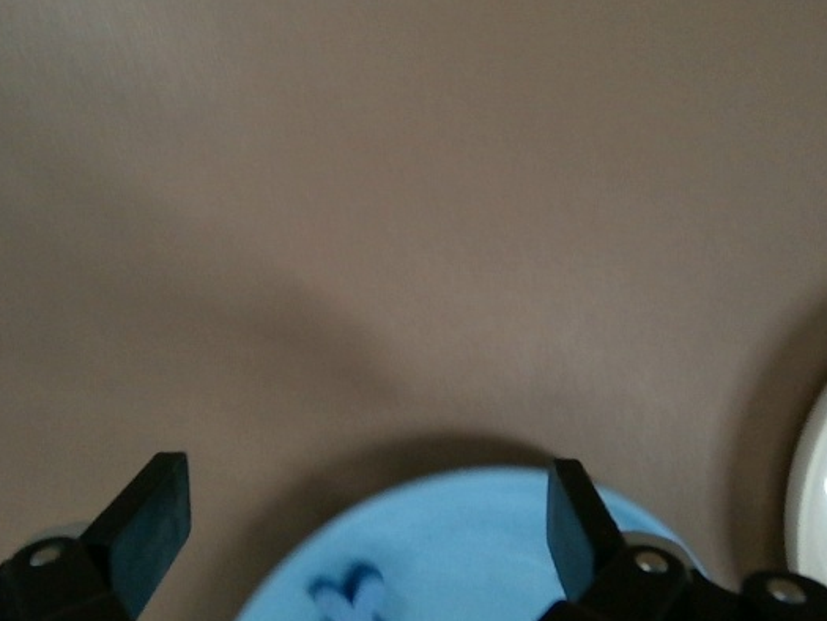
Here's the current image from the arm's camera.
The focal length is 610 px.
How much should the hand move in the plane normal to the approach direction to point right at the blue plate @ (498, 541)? right by 4.4 cm; down by 5.0 cm
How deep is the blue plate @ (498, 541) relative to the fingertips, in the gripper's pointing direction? about 6.0 cm
